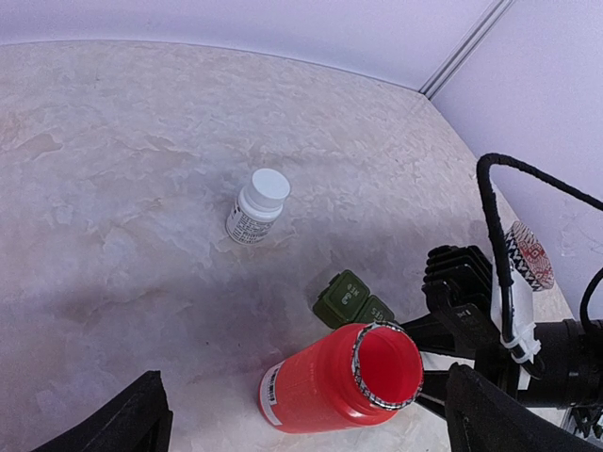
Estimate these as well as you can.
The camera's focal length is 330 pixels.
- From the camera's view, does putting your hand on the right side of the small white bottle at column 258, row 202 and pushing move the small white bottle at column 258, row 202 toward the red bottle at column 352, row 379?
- No
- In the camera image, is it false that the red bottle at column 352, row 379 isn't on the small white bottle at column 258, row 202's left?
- No
